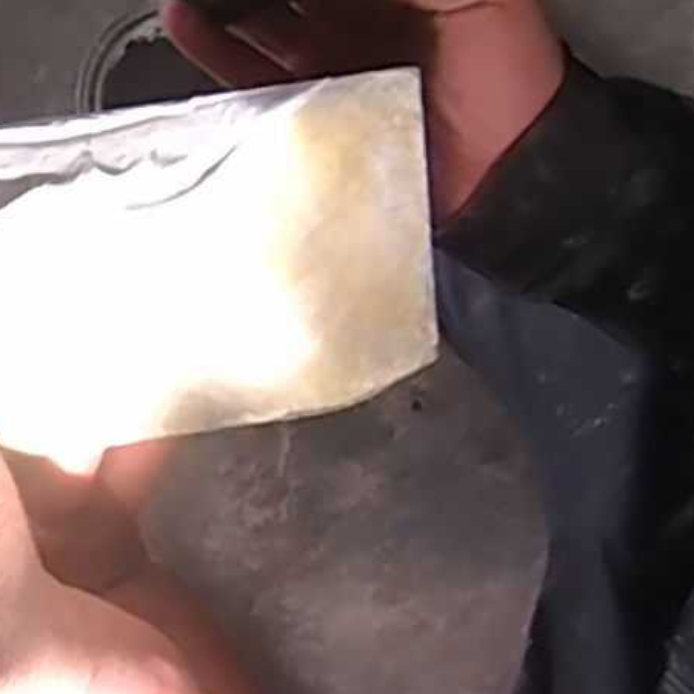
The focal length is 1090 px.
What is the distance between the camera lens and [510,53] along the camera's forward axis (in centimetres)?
34.9

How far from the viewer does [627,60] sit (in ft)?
3.152

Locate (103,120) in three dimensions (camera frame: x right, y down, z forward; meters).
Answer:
(-0.046, -0.043, 0.201)

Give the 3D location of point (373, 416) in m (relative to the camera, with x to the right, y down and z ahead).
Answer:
(0.021, 0.055, 0.909)

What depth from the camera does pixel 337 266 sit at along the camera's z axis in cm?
22.5

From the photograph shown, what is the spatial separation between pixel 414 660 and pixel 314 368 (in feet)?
2.311

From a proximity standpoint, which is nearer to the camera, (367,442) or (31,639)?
(31,639)

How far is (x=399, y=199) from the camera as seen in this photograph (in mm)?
222

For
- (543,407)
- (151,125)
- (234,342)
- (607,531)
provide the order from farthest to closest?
(543,407), (607,531), (234,342), (151,125)

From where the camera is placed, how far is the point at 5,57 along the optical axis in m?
0.912

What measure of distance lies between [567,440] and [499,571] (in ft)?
1.214

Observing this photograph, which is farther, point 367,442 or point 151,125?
point 367,442

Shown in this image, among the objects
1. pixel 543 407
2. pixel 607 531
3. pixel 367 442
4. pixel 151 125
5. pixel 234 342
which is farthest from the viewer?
pixel 367 442

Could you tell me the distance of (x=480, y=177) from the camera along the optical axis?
0.372m

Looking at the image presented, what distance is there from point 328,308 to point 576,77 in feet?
0.590

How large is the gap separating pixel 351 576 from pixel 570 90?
1.986ft

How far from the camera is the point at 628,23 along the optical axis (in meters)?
0.957

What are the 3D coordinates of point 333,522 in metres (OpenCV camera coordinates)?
(-0.012, 0.140, 0.903)

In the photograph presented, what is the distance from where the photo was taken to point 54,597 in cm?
21.3

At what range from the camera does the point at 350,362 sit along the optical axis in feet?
0.778

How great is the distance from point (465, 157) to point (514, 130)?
0.065 ft

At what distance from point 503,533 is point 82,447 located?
71.1 centimetres
